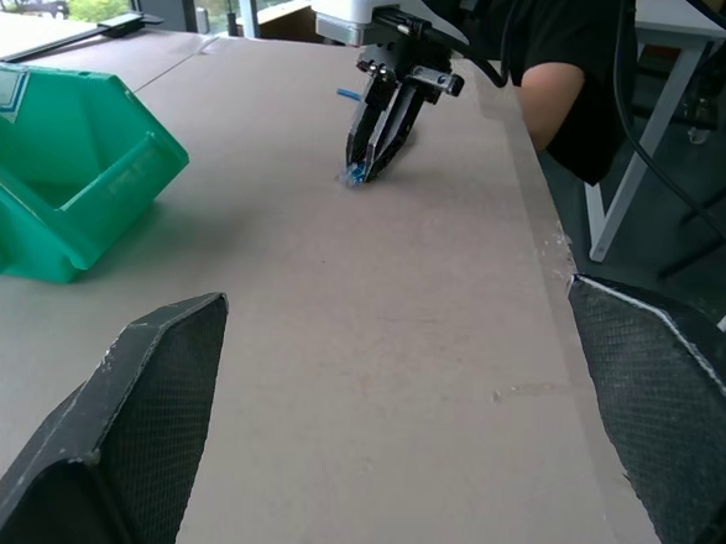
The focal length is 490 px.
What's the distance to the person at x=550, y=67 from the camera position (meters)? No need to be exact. 0.75
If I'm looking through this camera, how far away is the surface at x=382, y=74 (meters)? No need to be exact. 0.32
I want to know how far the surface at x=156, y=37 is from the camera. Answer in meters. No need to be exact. 0.65
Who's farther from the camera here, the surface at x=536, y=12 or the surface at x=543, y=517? surface at x=536, y=12
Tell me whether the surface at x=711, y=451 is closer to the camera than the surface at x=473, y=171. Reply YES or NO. YES.
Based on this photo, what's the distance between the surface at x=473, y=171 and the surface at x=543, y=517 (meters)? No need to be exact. 0.27
